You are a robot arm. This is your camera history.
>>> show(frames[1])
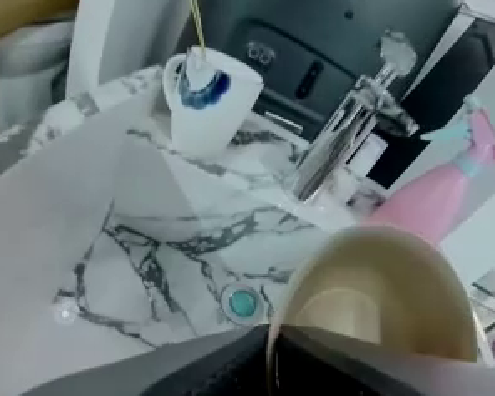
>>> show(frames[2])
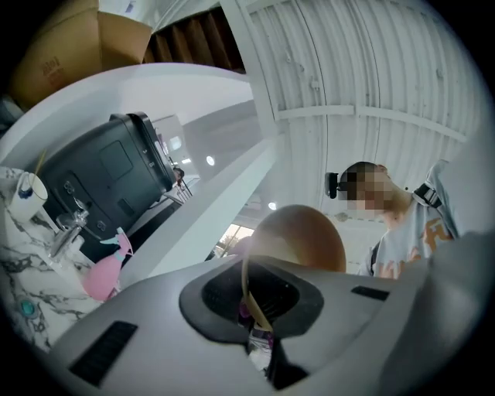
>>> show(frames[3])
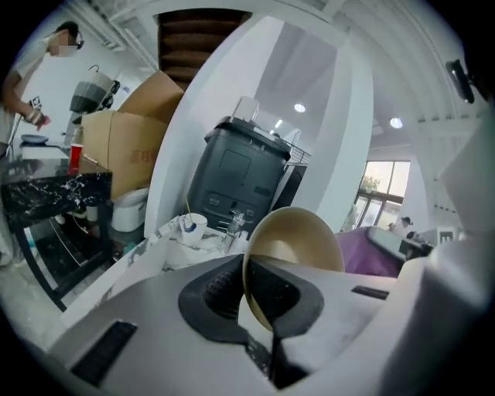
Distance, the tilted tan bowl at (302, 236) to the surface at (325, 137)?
It comes to 70.4 cm.

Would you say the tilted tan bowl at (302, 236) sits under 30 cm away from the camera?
yes

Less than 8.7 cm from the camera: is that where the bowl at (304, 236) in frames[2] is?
no

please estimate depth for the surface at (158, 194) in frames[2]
The surface at (158, 194) in frames[2] sits about 62.5 cm away.

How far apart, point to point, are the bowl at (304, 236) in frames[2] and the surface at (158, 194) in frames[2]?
Looks like 79.2 cm.

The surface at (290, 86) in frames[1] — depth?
50.8 cm from the camera.

